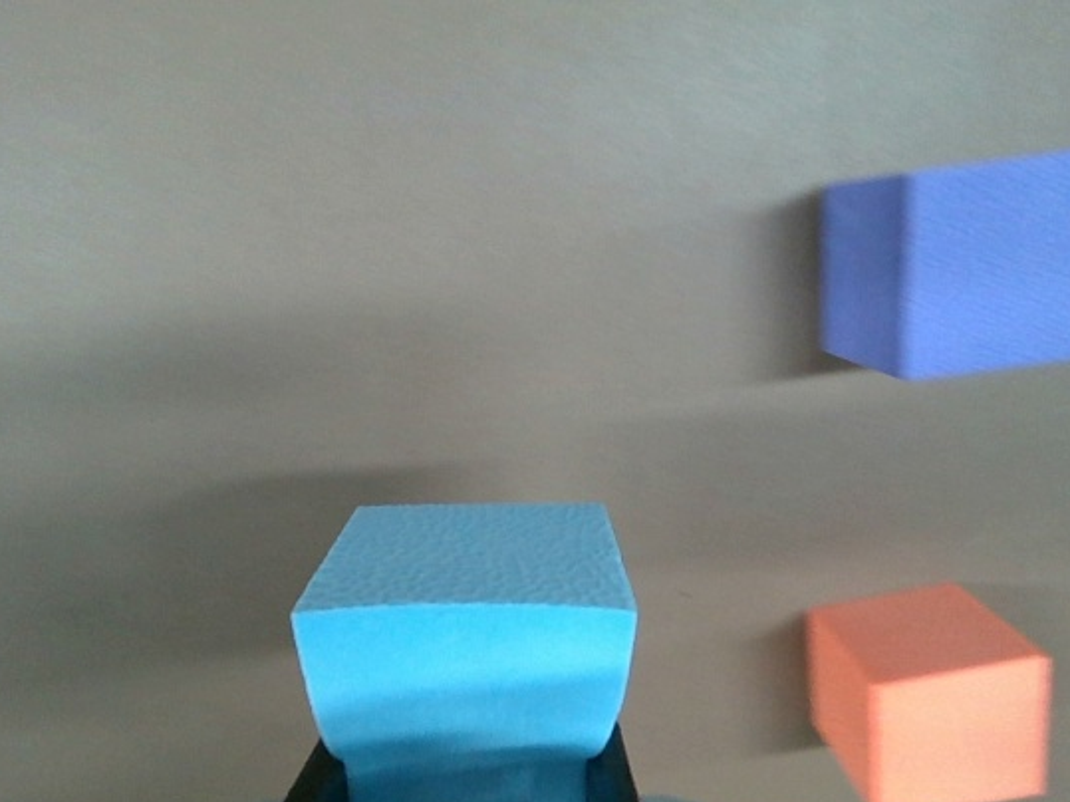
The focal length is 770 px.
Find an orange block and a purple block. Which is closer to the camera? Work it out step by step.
Orange block: at (930, 695), depth ≈ 26.8 cm
Purple block: at (973, 261), depth ≈ 21.8 cm
Comparison: 21.8 < 26.8
Closer: purple block
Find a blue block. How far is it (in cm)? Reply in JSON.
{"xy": [463, 658], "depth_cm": 13.2}
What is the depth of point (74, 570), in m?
0.30
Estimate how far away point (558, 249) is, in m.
0.27
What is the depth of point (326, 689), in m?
0.13
